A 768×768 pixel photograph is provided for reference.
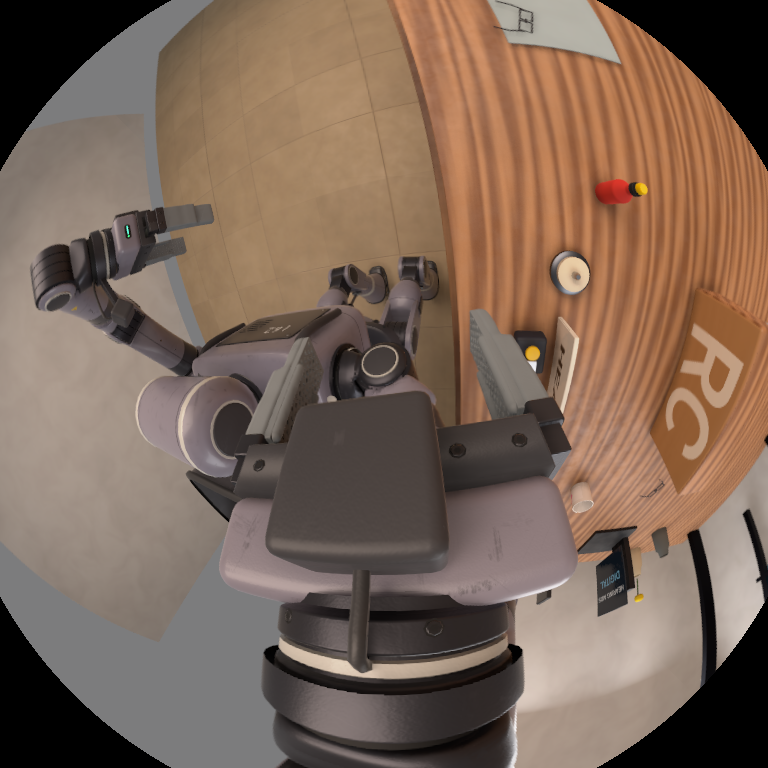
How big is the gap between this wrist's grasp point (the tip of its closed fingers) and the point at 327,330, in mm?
301

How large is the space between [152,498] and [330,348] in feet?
9.691

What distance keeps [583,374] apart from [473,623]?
768 mm

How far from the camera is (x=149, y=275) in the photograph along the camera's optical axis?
1746 millimetres

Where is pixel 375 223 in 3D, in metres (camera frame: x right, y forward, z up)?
(-0.047, 1.289, 0.894)

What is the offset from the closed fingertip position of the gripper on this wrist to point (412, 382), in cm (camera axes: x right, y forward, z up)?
(3.5, 21.1, -2.3)

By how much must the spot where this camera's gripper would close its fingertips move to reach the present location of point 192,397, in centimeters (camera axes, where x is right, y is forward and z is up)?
(-22.4, 9.2, -4.1)

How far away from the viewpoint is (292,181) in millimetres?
1234

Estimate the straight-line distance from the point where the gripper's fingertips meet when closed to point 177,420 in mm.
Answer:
269

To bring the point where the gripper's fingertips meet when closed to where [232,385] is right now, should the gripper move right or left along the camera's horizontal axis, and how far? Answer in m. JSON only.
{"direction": "left", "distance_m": 0.197}

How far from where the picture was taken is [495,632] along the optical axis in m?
0.035

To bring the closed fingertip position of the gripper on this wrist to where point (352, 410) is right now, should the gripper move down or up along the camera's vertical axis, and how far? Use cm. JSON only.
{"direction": "down", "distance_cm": 3.1}

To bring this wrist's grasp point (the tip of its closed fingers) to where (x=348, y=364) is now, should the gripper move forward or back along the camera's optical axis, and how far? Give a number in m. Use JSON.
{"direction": "forward", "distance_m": 0.251}

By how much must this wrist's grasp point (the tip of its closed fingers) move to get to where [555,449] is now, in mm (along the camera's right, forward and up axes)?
(50, -87, -46)

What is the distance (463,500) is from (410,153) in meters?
1.556

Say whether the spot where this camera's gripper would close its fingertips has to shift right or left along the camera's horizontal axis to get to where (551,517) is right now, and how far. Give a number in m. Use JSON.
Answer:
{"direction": "right", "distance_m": 0.034}

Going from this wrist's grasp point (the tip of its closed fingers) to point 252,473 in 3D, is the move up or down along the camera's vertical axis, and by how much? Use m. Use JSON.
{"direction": "down", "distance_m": 0.054}

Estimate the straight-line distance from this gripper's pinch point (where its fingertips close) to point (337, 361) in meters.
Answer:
0.278

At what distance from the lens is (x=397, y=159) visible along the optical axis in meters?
1.042

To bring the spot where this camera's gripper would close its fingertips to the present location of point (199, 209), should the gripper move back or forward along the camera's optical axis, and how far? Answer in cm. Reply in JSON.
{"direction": "forward", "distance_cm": 6.8}
